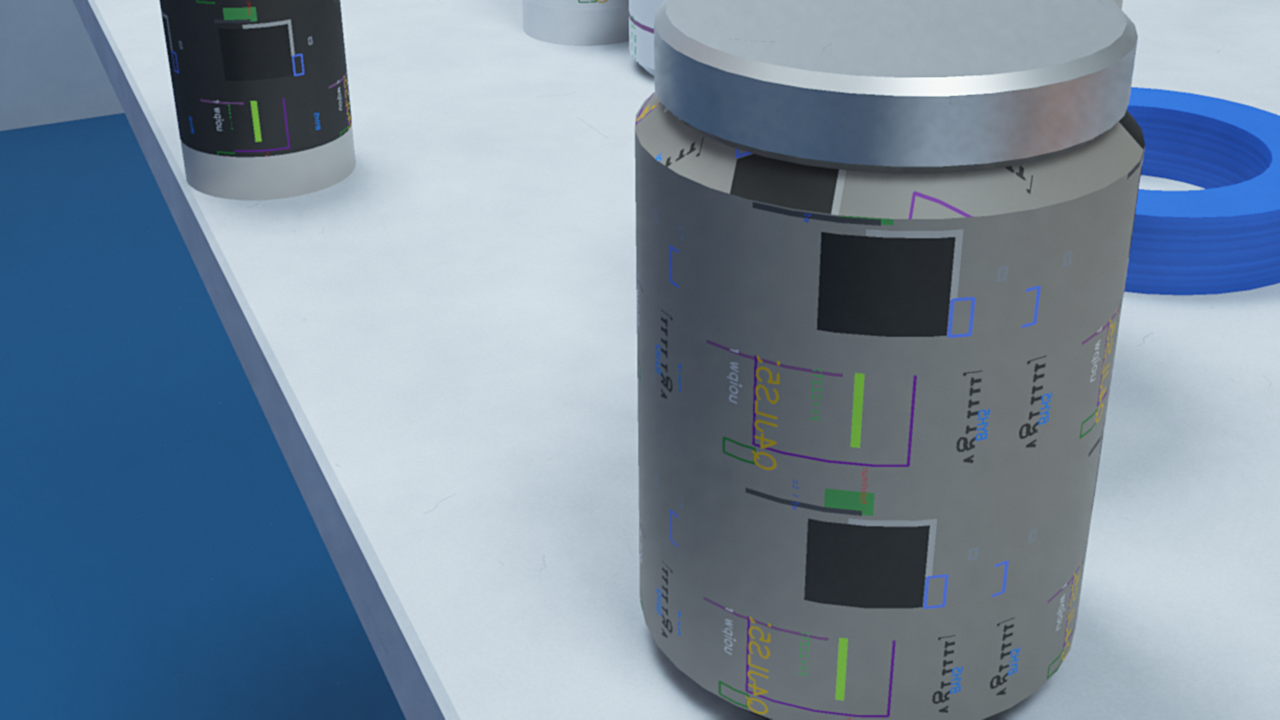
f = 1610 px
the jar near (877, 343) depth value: 251 mm
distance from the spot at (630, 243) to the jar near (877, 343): 250 mm
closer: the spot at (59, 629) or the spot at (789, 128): The spot at (789, 128)
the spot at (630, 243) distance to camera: 496 mm
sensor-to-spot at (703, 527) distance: 283 mm
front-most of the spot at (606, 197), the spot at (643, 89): The spot at (606, 197)
